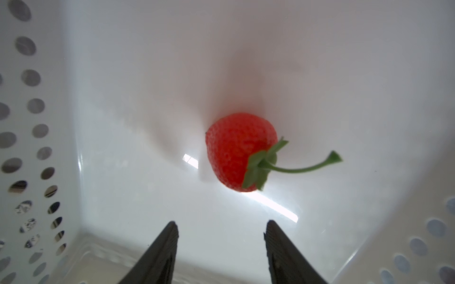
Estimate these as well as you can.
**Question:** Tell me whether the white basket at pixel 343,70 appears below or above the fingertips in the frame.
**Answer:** above

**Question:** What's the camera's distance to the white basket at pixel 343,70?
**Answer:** about 3.4 in

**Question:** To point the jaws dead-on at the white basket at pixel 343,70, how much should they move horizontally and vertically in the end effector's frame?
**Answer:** right 2.5 in, up 3.2 in

